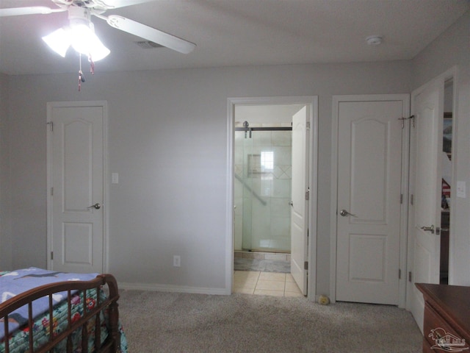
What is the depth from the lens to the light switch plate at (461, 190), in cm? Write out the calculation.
Opposite edges: (461, 180), (461, 198)
Real span across the line of sight ≈ 10.9 cm
Span in pixels = 198 − 180 = 18 px
Focal length ≈ 290 px
Depth = focal length × real span / span in pixels = 290 × 10.9 / 18 = 175.6 cm
